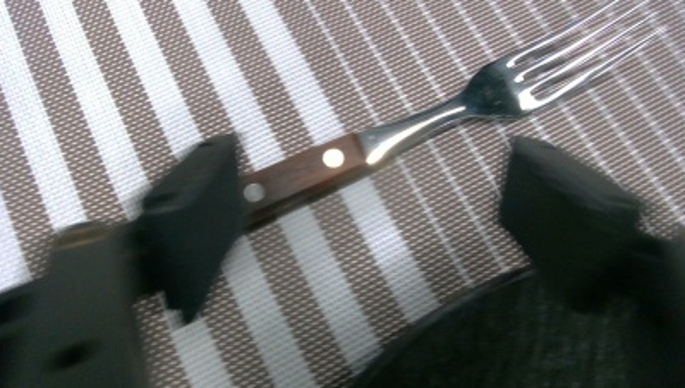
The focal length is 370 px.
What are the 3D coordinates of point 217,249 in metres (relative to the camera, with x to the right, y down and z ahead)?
(-0.028, 0.013, 0.085)

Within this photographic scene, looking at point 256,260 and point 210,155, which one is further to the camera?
point 256,260

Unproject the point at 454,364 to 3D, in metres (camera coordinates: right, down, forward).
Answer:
(0.029, 0.044, 0.095)

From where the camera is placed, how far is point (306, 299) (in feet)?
0.38

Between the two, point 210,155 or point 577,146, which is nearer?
point 210,155

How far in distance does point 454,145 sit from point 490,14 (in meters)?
0.06

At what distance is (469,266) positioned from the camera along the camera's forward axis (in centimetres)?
11.8

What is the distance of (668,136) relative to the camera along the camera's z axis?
13.0 cm

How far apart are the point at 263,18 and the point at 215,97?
0.115 ft

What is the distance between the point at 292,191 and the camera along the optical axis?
11.3cm

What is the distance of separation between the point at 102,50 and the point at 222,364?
11.4cm

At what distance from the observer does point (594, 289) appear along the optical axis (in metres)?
0.07

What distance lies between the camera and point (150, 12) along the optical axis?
0.14 meters

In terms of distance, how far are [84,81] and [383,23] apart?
10.7cm

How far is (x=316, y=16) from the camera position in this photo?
0.447ft

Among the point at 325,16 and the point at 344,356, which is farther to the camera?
the point at 325,16

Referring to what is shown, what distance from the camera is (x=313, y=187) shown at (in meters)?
0.12

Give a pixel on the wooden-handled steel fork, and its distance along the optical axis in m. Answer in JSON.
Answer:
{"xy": [387, 141], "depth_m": 0.125}
